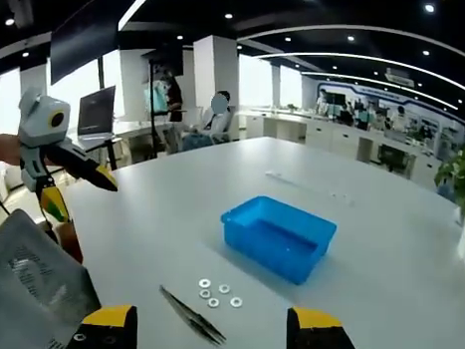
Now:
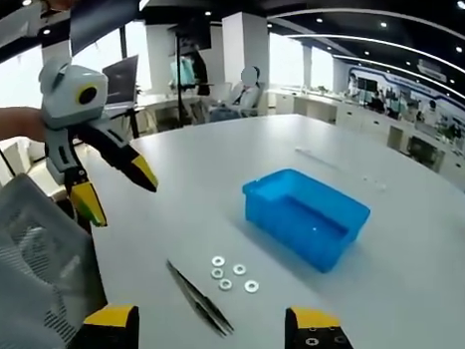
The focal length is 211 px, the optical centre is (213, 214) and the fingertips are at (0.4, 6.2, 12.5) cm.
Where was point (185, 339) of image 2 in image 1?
out of view
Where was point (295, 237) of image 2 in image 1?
[270, 257]
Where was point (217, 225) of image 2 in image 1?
[200, 252]
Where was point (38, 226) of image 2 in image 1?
[35, 258]
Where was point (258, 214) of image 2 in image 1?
[236, 240]
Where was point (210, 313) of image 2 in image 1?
[204, 327]
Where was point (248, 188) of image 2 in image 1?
[226, 218]
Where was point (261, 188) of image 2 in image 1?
[237, 216]
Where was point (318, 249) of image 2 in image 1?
[291, 265]
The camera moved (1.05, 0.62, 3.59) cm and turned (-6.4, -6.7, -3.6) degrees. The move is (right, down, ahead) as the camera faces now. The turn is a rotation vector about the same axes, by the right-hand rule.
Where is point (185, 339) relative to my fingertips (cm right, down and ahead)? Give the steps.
In image 1: out of view, so can't triangulate
Estimated depth ≈ 18.0 cm
Right of the camera ≈ -2.8 cm
Down from the camera ≈ 12.3 cm
From the fingertips = (right, down, depth) - fingertips = (-2.8, 12.3, 18.0) - (0.4, 6.2, 12.5) = (-3.2, 6.1, 5.5) cm
Would closing now pinch that exact spot? no
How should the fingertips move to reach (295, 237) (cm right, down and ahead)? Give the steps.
In image 1: (270, 257)
Lens distortion: small
Without the rotation = (270, 257) rotated by (6.4, 6.7, 3.6) degrees = (294, 238)
Parallax in x = 294 - 295 = -1 px, too small to triangulate
Estimated depth ≈ 25.6 cm
Right of the camera ≈ 10.5 cm
Down from the camera ≈ 3.1 cm
From the fingertips = (right, down, depth) - fingertips = (10.5, 3.1, 25.6) - (0.4, 6.2, 12.5) = (10.1, -3.1, 13.1) cm
Would closing now pinch that exact spot? no
